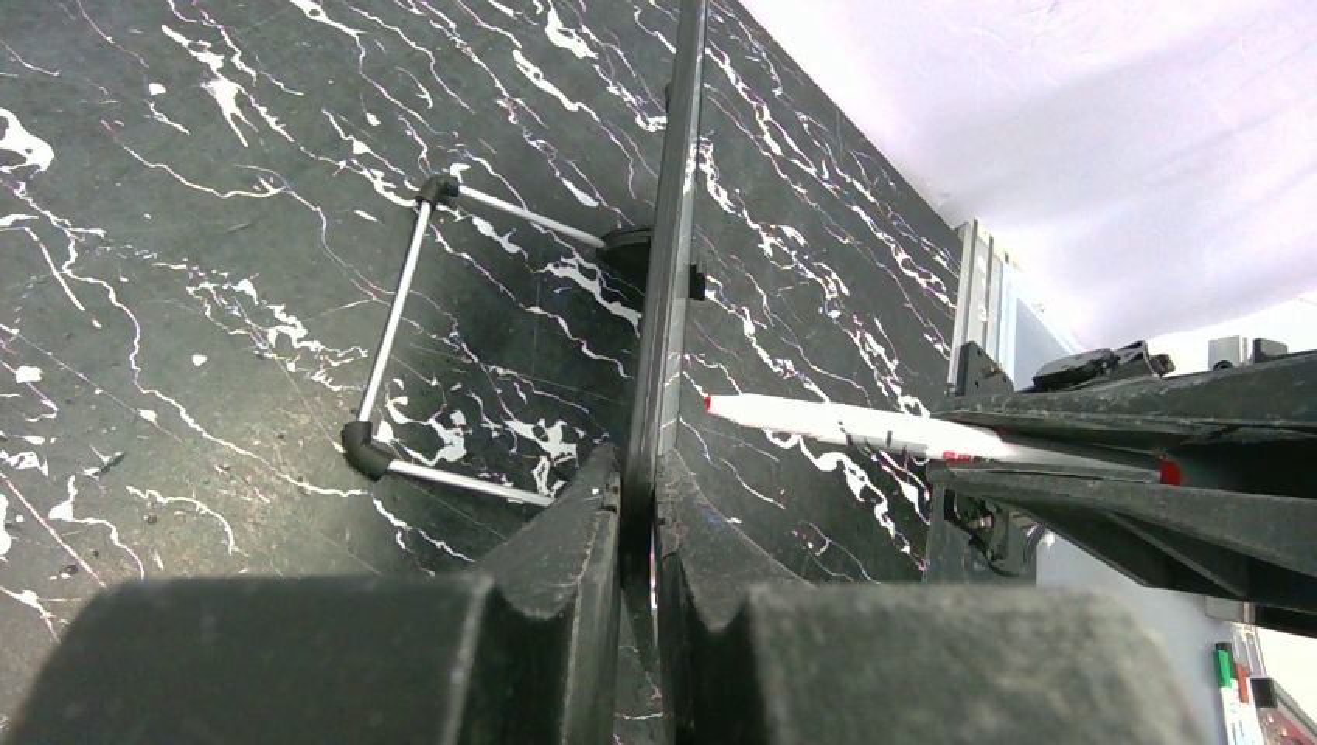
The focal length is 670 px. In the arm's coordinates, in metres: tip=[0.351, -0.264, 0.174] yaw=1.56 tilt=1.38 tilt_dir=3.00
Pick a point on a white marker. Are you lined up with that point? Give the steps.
White marker: pixel (830, 422)
Spot straight below the gripper: (408, 572)
Error right in the picture ~ 0.046 m
Error up in the picture ~ 0.013 m
Picture right, in the arm's axes = (cos(yaw), sin(yaw)) = (cos(1.56), sin(1.56)) = (0.011, 1.000)
Picture up, in the arm's axes = (-sin(yaw), cos(yaw)) = (-1.000, 0.011)
Move = error right * picture right + error up * picture up = 0.046 * (0.011, 1.000) + 0.013 * (-1.000, 0.011) = (-0.012, 0.046) m
Target = tip + move = (0.351, -0.264) + (-0.012, 0.046) = (0.339, -0.218) m
Distance to move = sqrt((-0.012)**2 + 0.046**2) = 0.048 m
Lined up (within 0.02 m)? 0.048 >= 0.02, so no
